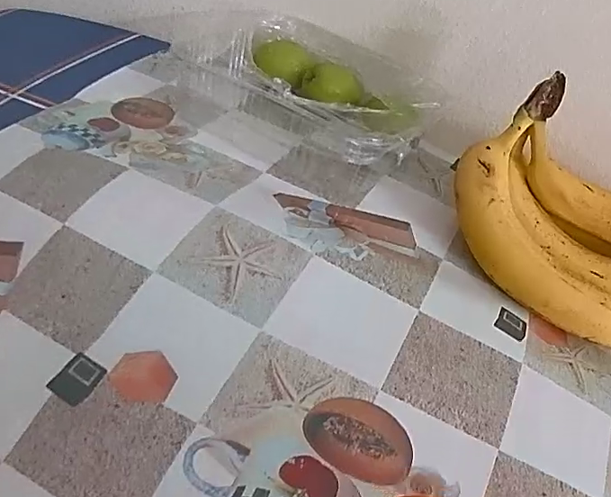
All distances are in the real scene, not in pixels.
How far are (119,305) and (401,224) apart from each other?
0.193 meters

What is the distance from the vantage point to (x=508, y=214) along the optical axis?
33.9 centimetres

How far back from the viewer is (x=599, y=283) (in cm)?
33.5

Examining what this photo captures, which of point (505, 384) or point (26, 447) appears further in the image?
point (505, 384)

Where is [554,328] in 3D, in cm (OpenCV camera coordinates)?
(16.2, 4.7, 33.3)

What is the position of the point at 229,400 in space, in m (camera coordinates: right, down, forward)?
(-0.035, 0.068, 0.245)

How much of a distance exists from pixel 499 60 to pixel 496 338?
23.6 centimetres

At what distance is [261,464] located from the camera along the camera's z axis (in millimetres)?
224

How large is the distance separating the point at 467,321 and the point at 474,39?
24.2 centimetres

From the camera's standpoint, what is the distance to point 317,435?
0.240m

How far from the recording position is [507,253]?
329mm

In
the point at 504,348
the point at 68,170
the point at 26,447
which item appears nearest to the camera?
the point at 26,447

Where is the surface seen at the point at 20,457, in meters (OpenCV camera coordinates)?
(-0.127, 0.078, 0.204)

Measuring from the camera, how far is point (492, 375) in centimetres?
28.3

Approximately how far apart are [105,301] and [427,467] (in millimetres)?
181

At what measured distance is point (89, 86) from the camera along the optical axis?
43.0 centimetres

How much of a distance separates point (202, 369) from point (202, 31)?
0.294m

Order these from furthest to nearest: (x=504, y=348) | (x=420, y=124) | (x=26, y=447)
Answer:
(x=420, y=124), (x=504, y=348), (x=26, y=447)

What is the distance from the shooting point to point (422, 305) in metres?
0.311

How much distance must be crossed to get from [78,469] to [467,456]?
0.595 feet

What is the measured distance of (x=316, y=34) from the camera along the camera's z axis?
458 mm

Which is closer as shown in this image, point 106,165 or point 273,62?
point 106,165
